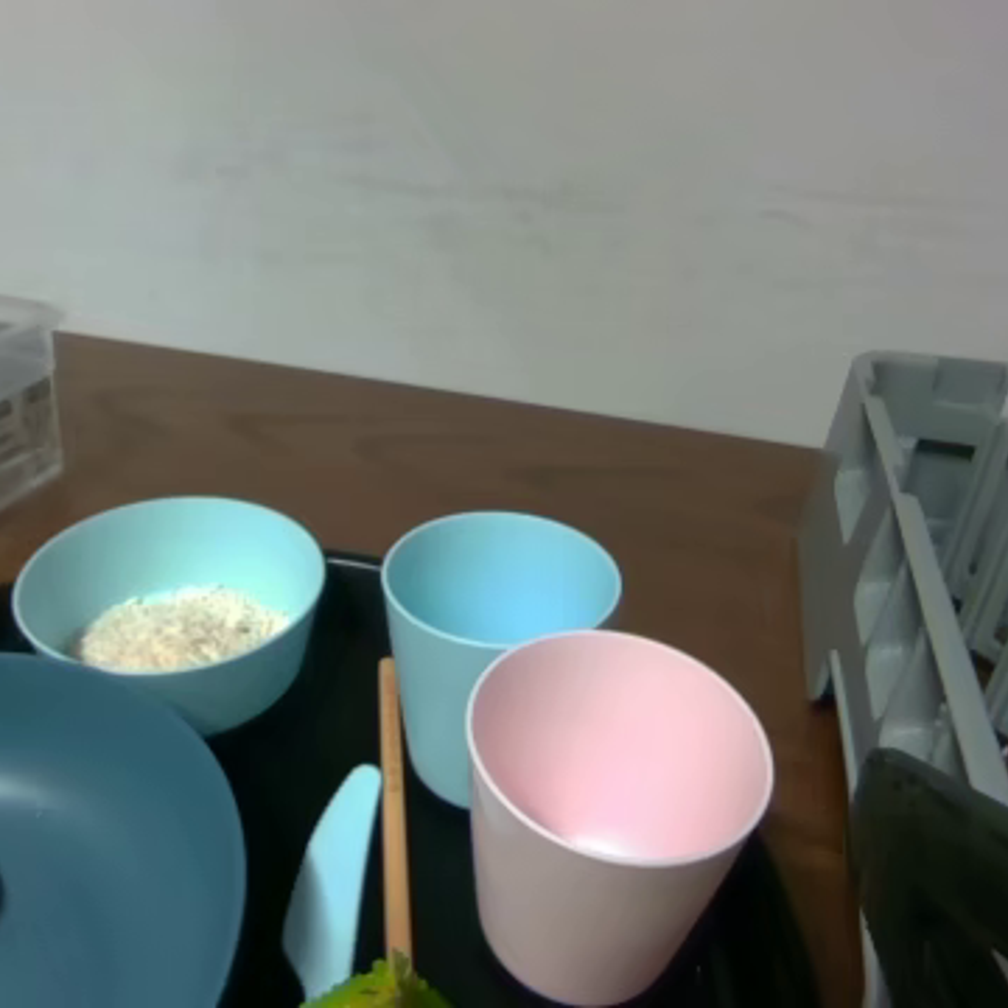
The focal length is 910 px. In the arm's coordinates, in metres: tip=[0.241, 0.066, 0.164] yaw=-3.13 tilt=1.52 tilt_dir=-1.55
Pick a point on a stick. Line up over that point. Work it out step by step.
Stick: at (399, 914)
Where the gripper would land: below the picture
Error right in the picture ≈ -0.001 m
Error up in the picture ≈ 0.115 m
Picture right, in the arm's axes = (cos(yaw), sin(yaw)) = (cos(-3.13), sin(-3.13)) = (-1.000, -0.012)
Picture up, in the arm's axes = (-sin(yaw), cos(yaw)) = (0.012, -1.000)
Move = error right * picture right + error up * picture up = -0.001 * (-1.000, -0.012) + 0.115 * (0.012, -1.000) = (0.002, -0.115) m
New position = tip + move = (0.241, 0.066) + (0.002, -0.115) = (0.243, -0.049) m
Distance to move = sqrt(0.002^2 + (-0.115)^2) = 0.115 m
Lined up before the move (within 0.02 m)? 0.115 >= 0.02, so no
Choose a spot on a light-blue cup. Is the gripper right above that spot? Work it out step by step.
Light-blue cup: at (497, 578)
Where the gripper would land: below the picture
Error right in the picture ≈ 0.035 m
Error up in the picture ≈ 0.208 m
Picture right, in the arm's axes = (cos(yaw), sin(yaw)) = (cos(-3.13), sin(-3.13)) = (-1.000, -0.012)
Picture up, in the arm's axes = (-sin(yaw), cos(yaw)) = (0.012, -1.000)
Move = error right * picture right + error up * picture up = 0.035 * (-1.000, -0.012) + 0.208 * (0.012, -1.000) = (-0.033, -0.208) m
New position = tip + move = (0.241, 0.066) + (-0.033, -0.208) = (0.208, -0.142) m
Distance to move = sqrt((-0.033)^2 + (-0.208)^2) = 0.211 m
Lined up (within 0.02 m)? 0.211 >= 0.02, so no
